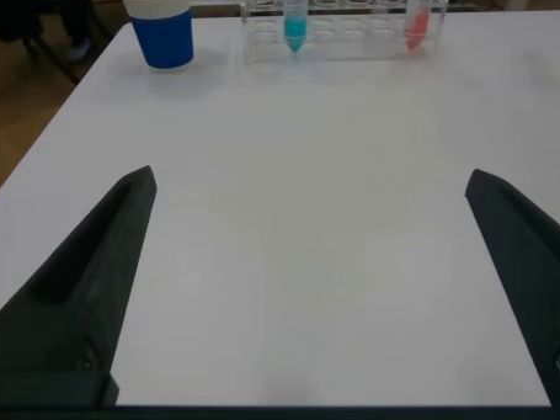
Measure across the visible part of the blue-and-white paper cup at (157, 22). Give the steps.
Actual size ≈ 6.4 cm
Endpoints: (133, 24), (191, 21)
Size in pixels = √((191 - 133)² + (24 - 21)²) = 58 px
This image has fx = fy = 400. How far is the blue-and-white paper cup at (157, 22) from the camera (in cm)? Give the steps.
Depth = focal length × actual size / size in pixels = 400 × 6.4 / 58 = 44.1 cm
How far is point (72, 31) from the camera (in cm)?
210.1
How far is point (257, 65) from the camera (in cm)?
49.3
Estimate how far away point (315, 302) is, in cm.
25.3
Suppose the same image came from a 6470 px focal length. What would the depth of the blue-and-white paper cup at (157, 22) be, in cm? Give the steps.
Depth = focal length × actual size / size in pixels = 6470 × 6.4 / 58 = 713.9 cm
